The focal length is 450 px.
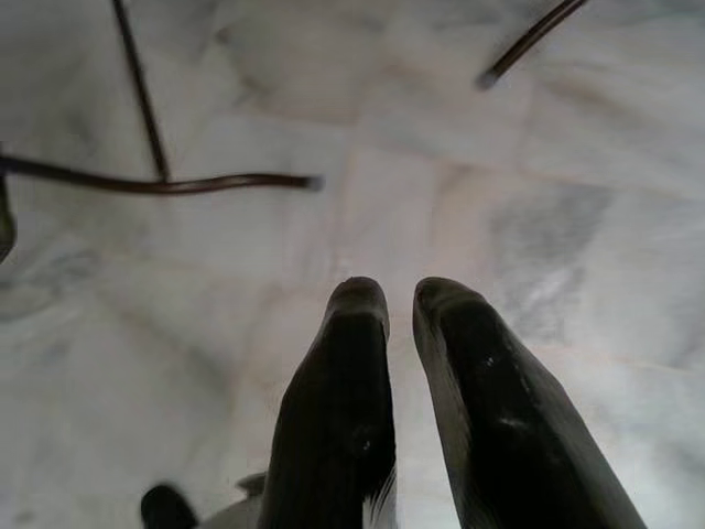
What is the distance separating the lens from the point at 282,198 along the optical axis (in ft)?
2.61

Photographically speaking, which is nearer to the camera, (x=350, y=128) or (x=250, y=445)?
(x=250, y=445)

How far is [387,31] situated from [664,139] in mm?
539

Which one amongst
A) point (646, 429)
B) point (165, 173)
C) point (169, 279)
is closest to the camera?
point (646, 429)

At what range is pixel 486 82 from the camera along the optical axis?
2.668ft

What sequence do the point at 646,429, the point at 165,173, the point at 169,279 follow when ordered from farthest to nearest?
the point at 169,279 > the point at 165,173 > the point at 646,429

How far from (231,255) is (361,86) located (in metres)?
0.40

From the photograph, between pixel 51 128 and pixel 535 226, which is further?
pixel 51 128

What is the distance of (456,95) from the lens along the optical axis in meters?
0.81

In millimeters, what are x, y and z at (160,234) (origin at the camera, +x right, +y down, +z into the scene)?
(-367, -54, 828)

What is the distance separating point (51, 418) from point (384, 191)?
0.72m

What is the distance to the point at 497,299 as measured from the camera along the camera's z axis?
0.67 m

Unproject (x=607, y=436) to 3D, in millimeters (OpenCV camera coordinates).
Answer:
(347, 240, 614)

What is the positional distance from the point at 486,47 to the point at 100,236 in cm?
81.4

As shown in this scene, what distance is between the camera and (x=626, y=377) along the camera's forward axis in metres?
0.63

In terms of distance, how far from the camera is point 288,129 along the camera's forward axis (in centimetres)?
83.3

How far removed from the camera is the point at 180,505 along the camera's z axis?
0.58 meters

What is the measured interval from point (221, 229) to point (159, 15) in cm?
50.1

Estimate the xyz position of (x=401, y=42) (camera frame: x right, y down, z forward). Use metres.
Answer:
(0.087, -0.424, 0.849)

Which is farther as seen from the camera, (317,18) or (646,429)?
(317,18)

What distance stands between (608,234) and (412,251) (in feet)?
0.99

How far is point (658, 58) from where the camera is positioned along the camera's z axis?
823 millimetres

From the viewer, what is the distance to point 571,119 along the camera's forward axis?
2.573 feet
